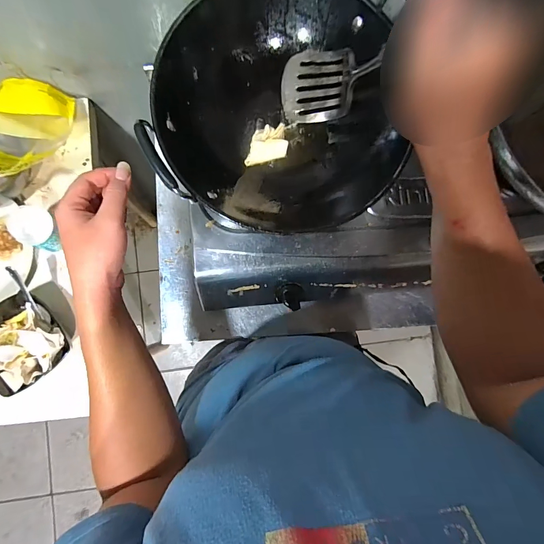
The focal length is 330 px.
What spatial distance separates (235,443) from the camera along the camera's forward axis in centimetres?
25.8

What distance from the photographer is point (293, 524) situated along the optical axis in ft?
0.59

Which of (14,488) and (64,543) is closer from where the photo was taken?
(64,543)

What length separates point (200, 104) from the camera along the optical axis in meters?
0.43

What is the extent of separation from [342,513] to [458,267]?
22.1 cm

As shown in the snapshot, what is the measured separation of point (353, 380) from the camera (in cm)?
32.5

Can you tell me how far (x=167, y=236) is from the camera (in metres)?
0.59

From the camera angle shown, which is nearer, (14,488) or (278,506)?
(278,506)

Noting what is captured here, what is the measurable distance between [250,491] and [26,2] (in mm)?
659

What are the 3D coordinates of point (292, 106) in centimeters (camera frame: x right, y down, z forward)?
(2.6, -21.7, 44.6)

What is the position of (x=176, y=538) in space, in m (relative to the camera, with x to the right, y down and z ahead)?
(-0.057, 0.158, 0.190)

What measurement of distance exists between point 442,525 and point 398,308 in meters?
0.48

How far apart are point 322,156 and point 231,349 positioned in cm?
32.5

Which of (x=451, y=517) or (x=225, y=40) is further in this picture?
(x=225, y=40)

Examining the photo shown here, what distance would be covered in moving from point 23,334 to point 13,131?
13.47 inches

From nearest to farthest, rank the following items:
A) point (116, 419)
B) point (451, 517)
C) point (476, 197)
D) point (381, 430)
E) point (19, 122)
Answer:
point (451, 517) < point (381, 430) < point (476, 197) < point (116, 419) < point (19, 122)

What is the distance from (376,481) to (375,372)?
177 mm

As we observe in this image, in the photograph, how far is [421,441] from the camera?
0.23 metres

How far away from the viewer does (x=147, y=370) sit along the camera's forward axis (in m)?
0.35

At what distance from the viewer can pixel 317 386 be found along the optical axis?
31.0 centimetres

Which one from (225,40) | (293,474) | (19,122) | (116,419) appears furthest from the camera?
(19,122)

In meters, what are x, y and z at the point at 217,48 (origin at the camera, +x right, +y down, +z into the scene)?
(-0.070, -0.284, 0.428)

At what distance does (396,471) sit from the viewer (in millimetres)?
202
